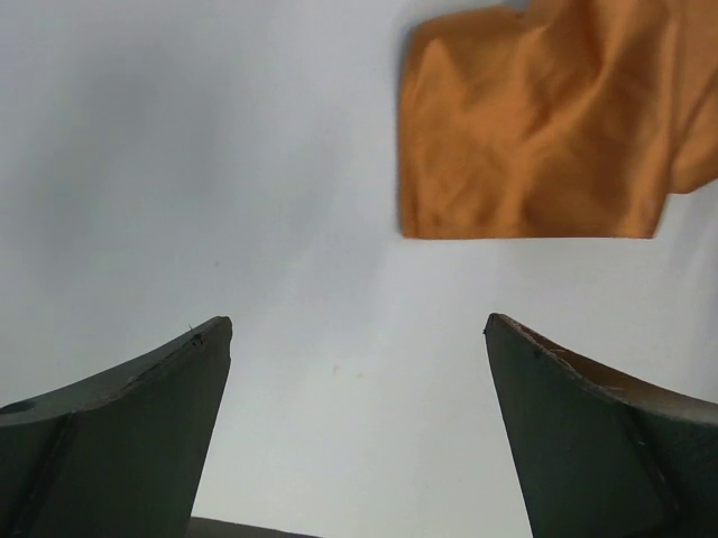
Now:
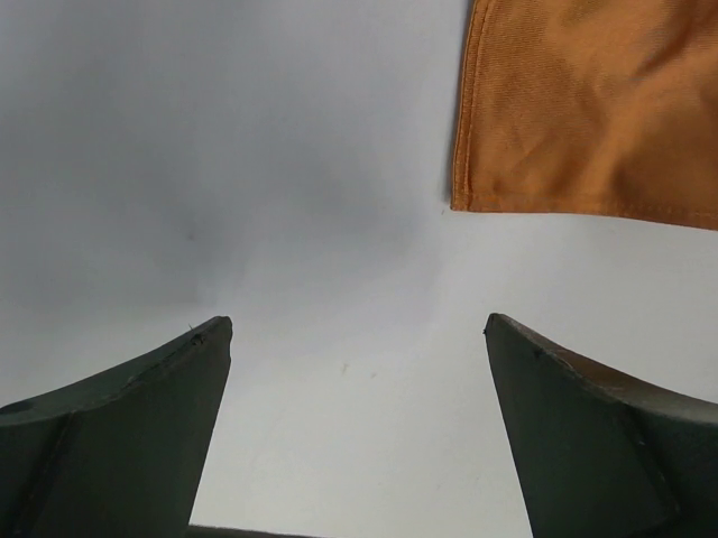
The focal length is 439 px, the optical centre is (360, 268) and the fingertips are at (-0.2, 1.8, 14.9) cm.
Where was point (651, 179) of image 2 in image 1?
[548, 207]
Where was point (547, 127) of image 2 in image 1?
[466, 177]
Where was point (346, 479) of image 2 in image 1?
[339, 477]
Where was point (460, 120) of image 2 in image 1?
[402, 174]
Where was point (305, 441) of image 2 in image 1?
[302, 439]
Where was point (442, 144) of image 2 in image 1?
[391, 192]
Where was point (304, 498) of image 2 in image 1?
[304, 496]
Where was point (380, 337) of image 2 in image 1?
[361, 343]
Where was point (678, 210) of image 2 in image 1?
[570, 226]
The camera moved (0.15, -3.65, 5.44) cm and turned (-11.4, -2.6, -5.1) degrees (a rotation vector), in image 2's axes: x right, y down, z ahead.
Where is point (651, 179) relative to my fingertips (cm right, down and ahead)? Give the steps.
In image 1: (548, 207)
Lens distortion: small
With the camera's turn undone = (548, 207) rotated by (11.4, 2.6, 5.1) degrees = (591, 131)
Disparity in x = 591 − 651 = -60 px
Pixels from centre = 591 − 360 = 231 px
Depth = (focal length × move right − pixels from centre × move ahead) ÷ disparity = (439 × 0.15 − 231 × 5.44) ÷ (-60) = (65.85 − 1256.64) ÷ (-60) = -1190.79 ÷ (-60) = 19.8 cm
Right of the camera ≈ 13.3 cm
Down from the camera ≈ -4.0 cm
From the fingertips = (right, down, depth) − fingertips = (13.3, -4.0, 19.8) − (-0.2, 1.8, 14.9) = (13.5, -5.8, 4.9) cm
Between the fingers? no
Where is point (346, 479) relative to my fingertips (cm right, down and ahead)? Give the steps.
In image 1: (339, 477)
Lens distortion: small
With the camera's turn undone = (339, 477) rotated by (11.4, 2.6, 5.1) degrees = (346, 376)
Disparity in y = 376 − 479 = -103 px
Pixels from centre = 376 − 268 = 108 px
Depth = (focal length × move down − pixels from centre × move ahead) ÷ disparity = (439 × (-3.65) − 108 × 5.44) ÷ (-103) = (-1602.35 − 587.52) ÷ (-103) = -2189.87 ÷ (-103) = 21.3 cm
Right of the camera ≈ -0.7 cm
Down from the camera ≈ 10.4 cm
From the fingertips = (right, down, depth) − fingertips = (-0.7, 10.4, 21.3) − (-0.2, 1.8, 14.9) = (-0.5, 8.6, 6.4) cm
Between the fingers? no
